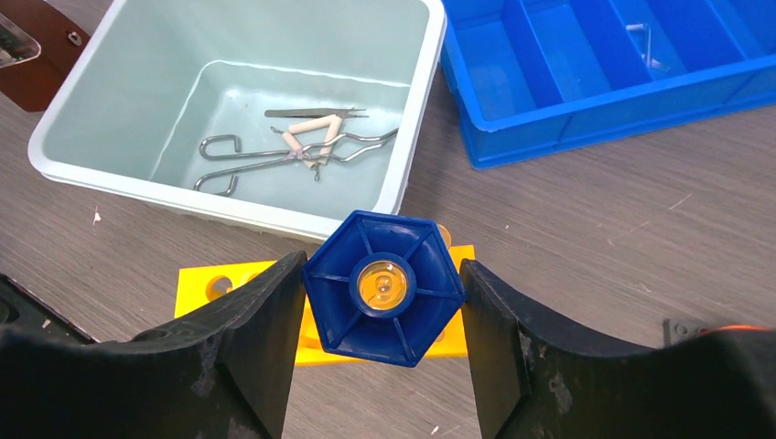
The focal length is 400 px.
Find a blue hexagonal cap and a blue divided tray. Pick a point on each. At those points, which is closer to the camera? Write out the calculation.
Blue hexagonal cap: pixel (386, 333), depth ~ 13.3 cm
Blue divided tray: pixel (575, 73), depth ~ 43.2 cm
Compare the depths: 13.3 < 43.2
Closer to the camera: blue hexagonal cap
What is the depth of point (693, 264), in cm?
35.6
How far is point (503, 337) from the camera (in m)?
0.09
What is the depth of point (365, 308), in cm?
12.8
